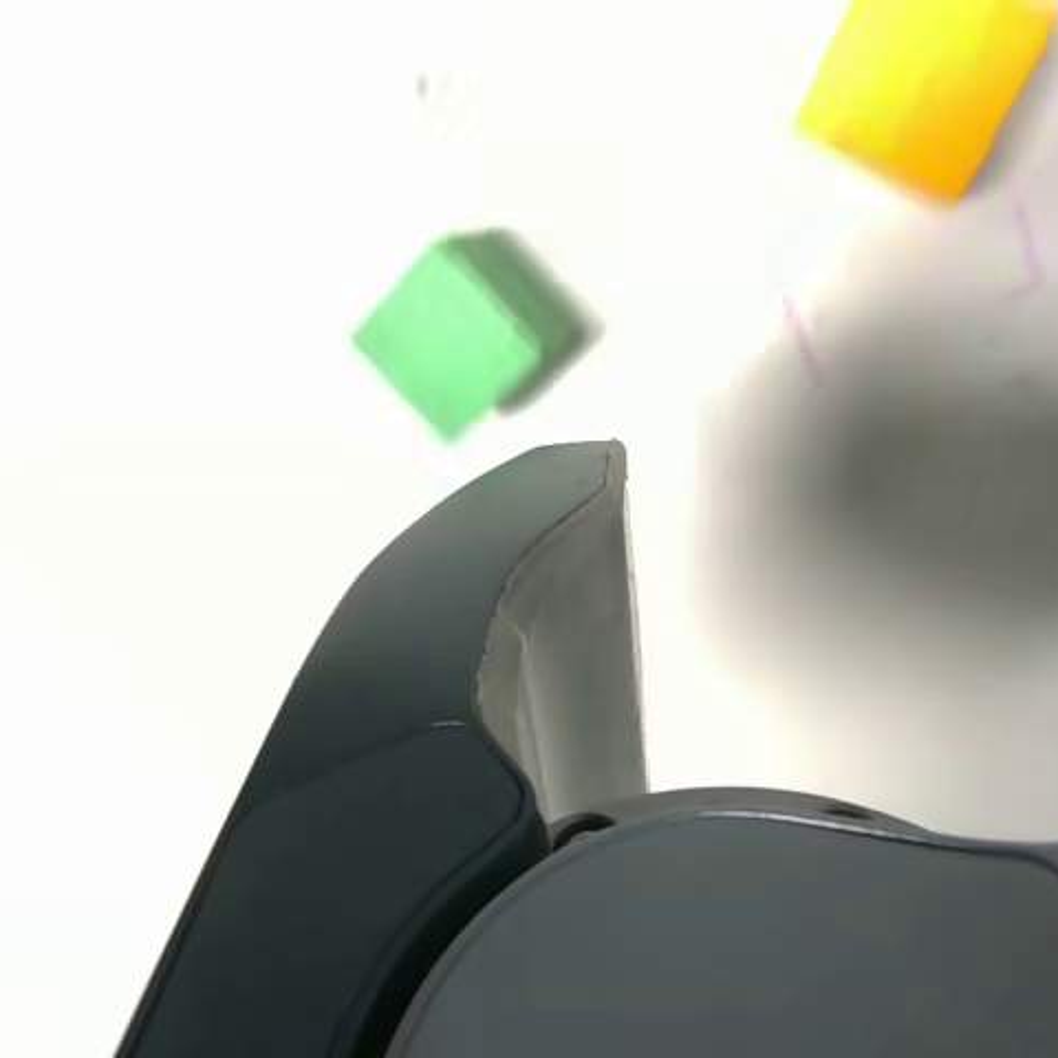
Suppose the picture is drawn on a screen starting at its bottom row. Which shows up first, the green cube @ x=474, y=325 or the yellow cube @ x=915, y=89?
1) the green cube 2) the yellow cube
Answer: 1)
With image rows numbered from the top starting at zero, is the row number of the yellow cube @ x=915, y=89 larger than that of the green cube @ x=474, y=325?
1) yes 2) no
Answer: 2)
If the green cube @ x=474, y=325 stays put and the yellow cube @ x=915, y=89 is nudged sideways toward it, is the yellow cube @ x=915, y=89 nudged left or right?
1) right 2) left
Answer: 2)
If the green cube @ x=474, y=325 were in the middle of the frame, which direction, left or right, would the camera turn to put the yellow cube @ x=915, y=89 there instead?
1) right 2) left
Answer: 1)
